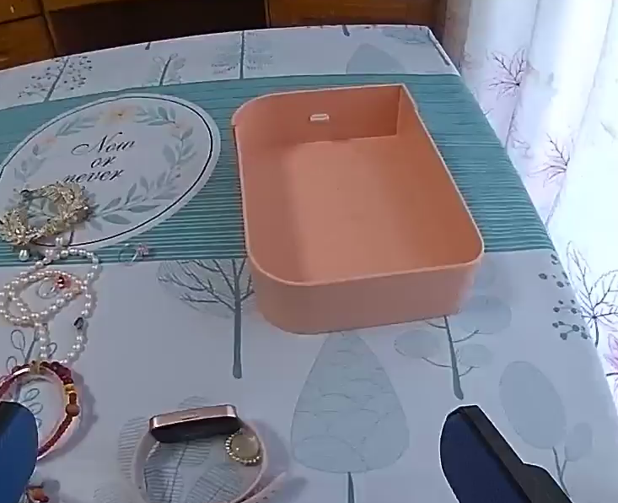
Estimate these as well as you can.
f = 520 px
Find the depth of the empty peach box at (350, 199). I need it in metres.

0.365 m.

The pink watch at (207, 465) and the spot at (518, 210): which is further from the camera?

The spot at (518, 210).

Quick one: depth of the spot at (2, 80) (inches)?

20.9 in.

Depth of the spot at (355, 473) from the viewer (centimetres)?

23.9 cm.

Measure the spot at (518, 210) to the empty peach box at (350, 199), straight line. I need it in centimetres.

12.5 cm.

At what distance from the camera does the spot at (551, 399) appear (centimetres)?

26.1 cm.

